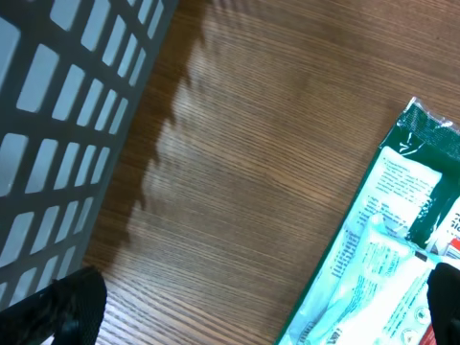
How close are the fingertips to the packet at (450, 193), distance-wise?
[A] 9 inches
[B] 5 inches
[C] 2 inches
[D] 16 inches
[A]
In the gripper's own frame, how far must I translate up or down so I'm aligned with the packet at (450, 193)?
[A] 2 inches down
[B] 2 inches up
[A]
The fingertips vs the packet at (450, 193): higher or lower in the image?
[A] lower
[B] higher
[A]
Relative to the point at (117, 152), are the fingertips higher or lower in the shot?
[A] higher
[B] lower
[B]
